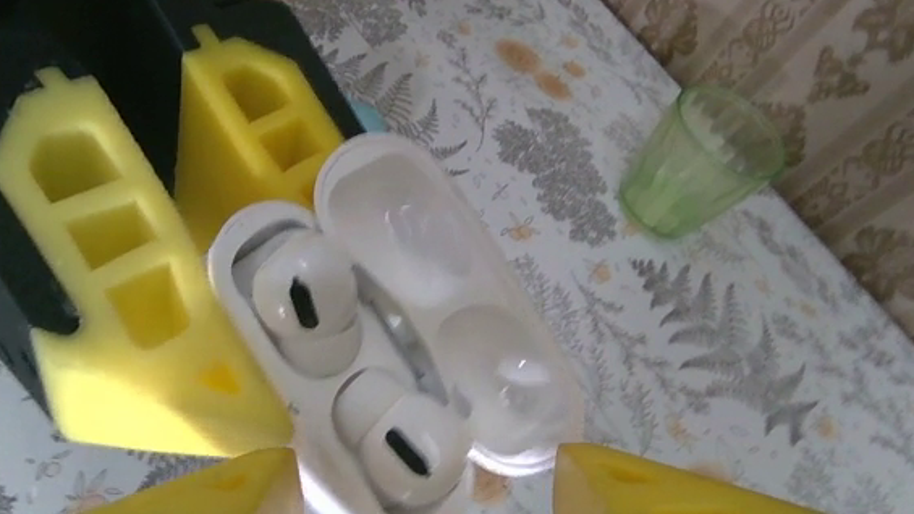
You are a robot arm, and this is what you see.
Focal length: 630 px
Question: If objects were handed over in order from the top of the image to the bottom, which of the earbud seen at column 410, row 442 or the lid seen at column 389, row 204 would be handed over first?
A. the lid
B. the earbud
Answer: A

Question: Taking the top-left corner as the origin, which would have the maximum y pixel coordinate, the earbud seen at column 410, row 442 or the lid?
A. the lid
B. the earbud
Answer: B

